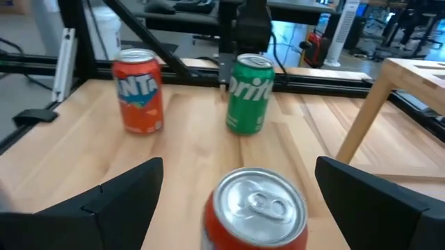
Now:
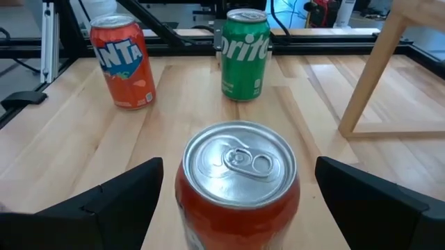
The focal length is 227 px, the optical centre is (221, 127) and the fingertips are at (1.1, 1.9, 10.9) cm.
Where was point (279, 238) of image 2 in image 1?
out of view
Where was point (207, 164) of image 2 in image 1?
[233, 204]
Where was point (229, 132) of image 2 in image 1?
[250, 177]
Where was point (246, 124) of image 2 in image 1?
[264, 171]
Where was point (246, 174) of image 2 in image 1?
[265, 215]
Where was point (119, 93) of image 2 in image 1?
[131, 119]
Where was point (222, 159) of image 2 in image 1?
[245, 201]
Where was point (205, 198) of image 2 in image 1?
[232, 235]
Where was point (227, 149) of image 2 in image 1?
[249, 192]
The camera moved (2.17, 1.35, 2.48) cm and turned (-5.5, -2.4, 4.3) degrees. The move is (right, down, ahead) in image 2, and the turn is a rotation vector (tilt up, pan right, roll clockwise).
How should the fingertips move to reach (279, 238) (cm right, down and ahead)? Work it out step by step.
Match in image 1: out of view, so can't triangulate
Estimated depth ≈ 10.6 cm
Right of the camera = (x - centre x) * depth / focal length = (279 - 221) * 10.6 / 227 = 2.7 cm
Down from the camera = (y - centre y) * depth / focal length = (238 - 127) * 10.6 / 227 = 5.2 cm
Offset = (right, down, depth) - fingertips = (2.7, 5.2, 10.6) - (1.1, 1.9, 10.9) = (1.6, 3.3, -0.3) cm
If I closed now, would that point be between the fingertips? no
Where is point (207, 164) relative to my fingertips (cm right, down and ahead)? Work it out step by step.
Match in image 1: (233, 204)
Lens distortion: small
With the camera's turn undone = (233, 204) rotated by (5.5, 2.4, -4.3) degrees = (247, 179)
Disparity in x = 247 - 207 = 40 px
Pixels from centre = 247 - 221 = 26 px
Depth = (focal length * move right - pixels from centre * move ahead) / disparity = (227 * 2.17 - 26 * 2.48) / 40 = (492.59 - 64.48) / 40 = 428.11 / 40 = 10.7 cm
Right of the camera = (x - centre x) * depth / focal length = (207 - 221) * 10.7 / 227 = -0.7 cm
Down from the camera = (y - centre y) * depth / focal length = (164 - 127) * 10.7 / 227 = 1.7 cm
Offset = (right, down, depth) - fingertips = (-0.7, 1.7, 10.7) - (1.1, 1.9, 10.9) = (-1.8, -0.2, -0.2) cm
If I closed now, would that point be between the fingertips? yes
